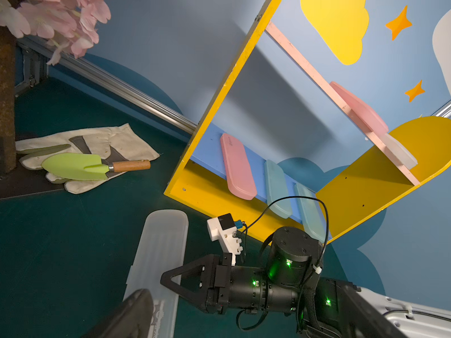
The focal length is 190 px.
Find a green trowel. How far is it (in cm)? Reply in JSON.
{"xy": [81, 167], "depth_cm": 38.6}
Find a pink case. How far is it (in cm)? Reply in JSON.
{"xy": [241, 183], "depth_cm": 43.1}
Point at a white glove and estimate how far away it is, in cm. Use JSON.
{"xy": [113, 142], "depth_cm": 47.2}
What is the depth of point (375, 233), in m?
0.830
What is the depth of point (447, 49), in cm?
60.2
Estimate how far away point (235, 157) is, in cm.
48.3
